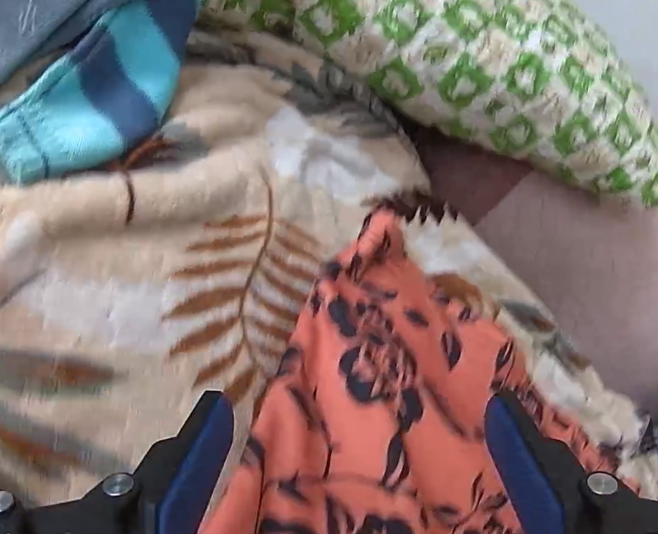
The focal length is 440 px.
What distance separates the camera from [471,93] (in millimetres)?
333

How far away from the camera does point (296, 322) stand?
0.878 feet

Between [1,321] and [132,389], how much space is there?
0.073 metres

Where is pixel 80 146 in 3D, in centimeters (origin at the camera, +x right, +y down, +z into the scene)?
(-14.7, -7.2, 22.0)

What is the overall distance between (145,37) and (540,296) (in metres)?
0.498

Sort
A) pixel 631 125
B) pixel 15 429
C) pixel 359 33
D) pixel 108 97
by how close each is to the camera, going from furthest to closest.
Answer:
1. pixel 631 125
2. pixel 359 33
3. pixel 108 97
4. pixel 15 429

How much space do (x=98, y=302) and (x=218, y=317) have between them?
0.068 m

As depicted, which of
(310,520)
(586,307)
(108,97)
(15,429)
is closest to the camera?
(15,429)

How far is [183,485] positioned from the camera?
7.6 cm

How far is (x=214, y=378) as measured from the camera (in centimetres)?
21.4

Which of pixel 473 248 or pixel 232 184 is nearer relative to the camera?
pixel 232 184

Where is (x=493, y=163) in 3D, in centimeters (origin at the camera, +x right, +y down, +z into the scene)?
(17.6, -11.4, 43.9)

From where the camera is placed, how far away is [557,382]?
0.404m

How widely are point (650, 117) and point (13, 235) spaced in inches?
22.03

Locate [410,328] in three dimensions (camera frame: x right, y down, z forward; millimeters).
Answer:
(54, 40, 280)

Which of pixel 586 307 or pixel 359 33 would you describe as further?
pixel 586 307

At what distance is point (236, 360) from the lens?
0.228 metres

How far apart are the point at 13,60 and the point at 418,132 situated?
378 millimetres

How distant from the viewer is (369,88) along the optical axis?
358 mm

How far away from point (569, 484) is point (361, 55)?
0.333 meters

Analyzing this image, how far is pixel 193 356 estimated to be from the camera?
0.701 feet

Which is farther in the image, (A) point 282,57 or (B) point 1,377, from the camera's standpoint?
(A) point 282,57

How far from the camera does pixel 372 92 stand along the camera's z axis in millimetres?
362
